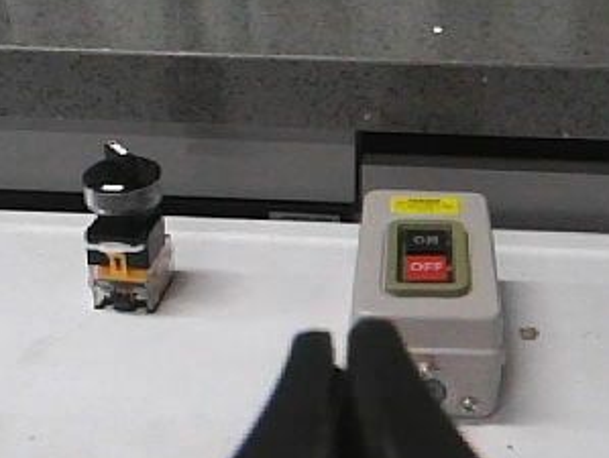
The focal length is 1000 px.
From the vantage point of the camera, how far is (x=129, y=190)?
1.436 feet

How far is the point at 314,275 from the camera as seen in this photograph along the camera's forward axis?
0.494 metres

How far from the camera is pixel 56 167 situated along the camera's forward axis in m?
0.549

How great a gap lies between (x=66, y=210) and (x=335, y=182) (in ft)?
0.505

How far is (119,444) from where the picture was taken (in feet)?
1.293

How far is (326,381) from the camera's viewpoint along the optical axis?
0.325ft

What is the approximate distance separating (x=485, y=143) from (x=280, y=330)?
0.484ft

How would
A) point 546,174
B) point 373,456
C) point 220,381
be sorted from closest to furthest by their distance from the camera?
point 373,456 < point 220,381 < point 546,174

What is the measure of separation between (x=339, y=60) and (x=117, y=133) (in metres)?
0.126

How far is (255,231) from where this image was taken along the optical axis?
1.749ft

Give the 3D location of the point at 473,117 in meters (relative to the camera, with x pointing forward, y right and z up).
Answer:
(0.490, 0.084, 0.055)

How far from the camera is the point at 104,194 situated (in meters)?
0.438

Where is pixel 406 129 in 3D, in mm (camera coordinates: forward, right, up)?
(497, 51, 50)

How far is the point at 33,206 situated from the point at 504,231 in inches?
10.18

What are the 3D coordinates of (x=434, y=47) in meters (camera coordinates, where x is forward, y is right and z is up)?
(0.498, 0.066, 0.091)

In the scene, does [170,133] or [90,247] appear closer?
[90,247]

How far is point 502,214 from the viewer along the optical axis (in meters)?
0.530

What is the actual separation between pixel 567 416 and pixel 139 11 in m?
0.318

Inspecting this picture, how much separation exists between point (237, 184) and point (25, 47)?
129mm

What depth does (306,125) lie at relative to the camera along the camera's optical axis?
0.505 m

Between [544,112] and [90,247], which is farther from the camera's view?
[544,112]

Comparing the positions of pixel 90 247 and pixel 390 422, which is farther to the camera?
pixel 90 247

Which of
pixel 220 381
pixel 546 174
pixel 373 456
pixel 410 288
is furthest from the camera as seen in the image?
pixel 546 174
